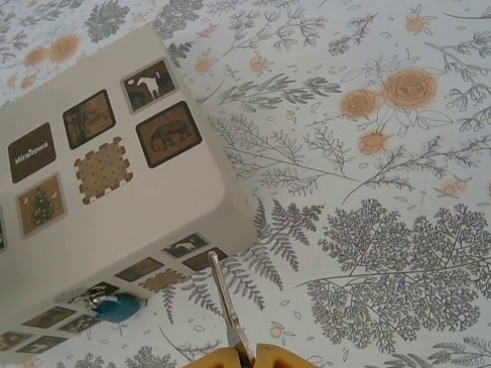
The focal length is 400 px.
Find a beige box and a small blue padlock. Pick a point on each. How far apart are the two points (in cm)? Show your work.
Beige box: at (97, 185), depth ~ 26.4 cm
Small blue padlock: at (115, 309), depth ~ 28.1 cm
Offset across the image ~ 8.6 cm
Depth offset = 28.1 - 26.4 = 1.7 cm
Straight-line distance = sqrt(offset across the image**2 + depth offset**2) = sqrt(8.6**2 + 1.7**2) = 8.8 cm
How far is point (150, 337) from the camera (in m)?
0.31
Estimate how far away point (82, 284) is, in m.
0.25
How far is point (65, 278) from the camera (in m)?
0.25
